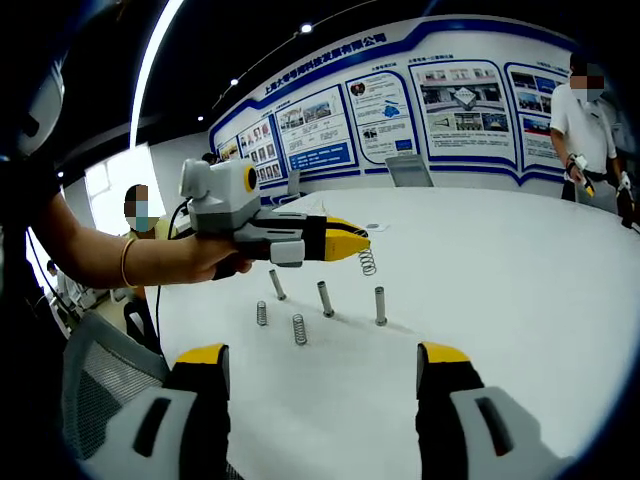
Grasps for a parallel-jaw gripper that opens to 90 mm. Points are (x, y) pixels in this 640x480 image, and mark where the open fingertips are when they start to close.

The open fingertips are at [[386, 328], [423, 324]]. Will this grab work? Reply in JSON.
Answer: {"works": false, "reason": "misses"}

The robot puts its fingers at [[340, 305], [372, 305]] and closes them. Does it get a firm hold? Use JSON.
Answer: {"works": false, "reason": "finger_hits_object"}

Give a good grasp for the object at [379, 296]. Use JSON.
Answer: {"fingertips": [[364, 309], [397, 307]]}

